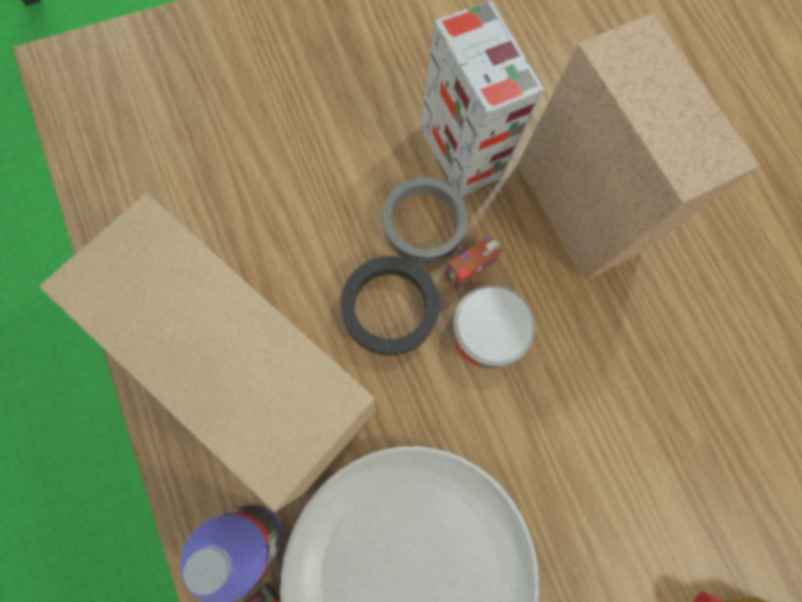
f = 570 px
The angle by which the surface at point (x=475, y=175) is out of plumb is 0°.
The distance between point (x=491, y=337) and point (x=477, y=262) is 8.0 centimeters.
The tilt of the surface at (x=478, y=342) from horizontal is 0°.
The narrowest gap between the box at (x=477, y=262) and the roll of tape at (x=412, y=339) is 2.0 centimeters.
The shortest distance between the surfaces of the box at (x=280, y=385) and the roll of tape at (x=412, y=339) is 4.1 centimeters.
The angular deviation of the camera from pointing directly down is 15°.
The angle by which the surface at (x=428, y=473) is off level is 21°.
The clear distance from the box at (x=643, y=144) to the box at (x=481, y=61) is 2.7 centimeters.
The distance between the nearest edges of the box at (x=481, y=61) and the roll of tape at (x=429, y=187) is 0.5 centimeters.
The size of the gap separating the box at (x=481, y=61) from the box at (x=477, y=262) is 6.5 centimeters.
